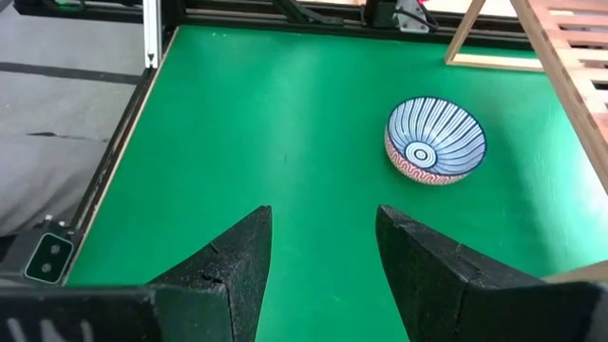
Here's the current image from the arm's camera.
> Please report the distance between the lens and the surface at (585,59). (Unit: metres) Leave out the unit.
0.276
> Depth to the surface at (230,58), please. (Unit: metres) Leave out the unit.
0.507
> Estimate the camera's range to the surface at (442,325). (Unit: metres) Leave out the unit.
0.070
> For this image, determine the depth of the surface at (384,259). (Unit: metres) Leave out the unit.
0.101
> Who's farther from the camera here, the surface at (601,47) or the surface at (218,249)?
surface at (601,47)
